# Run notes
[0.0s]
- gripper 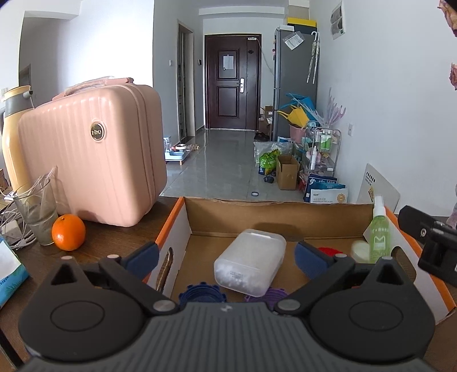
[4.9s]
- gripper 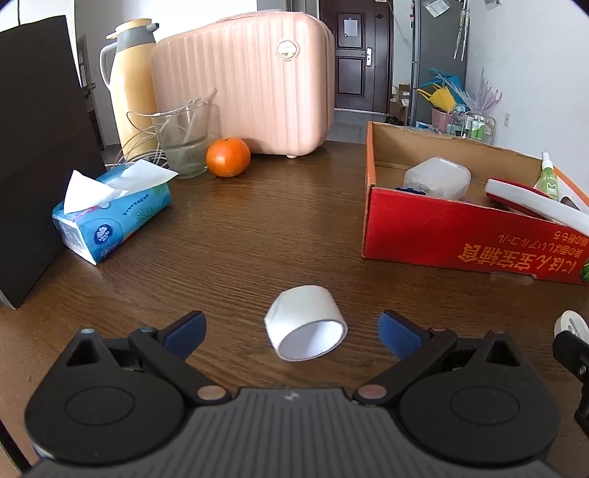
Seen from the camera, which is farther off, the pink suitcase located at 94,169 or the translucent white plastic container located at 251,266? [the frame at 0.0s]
The pink suitcase.
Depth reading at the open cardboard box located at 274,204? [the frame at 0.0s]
About 11.7 inches.
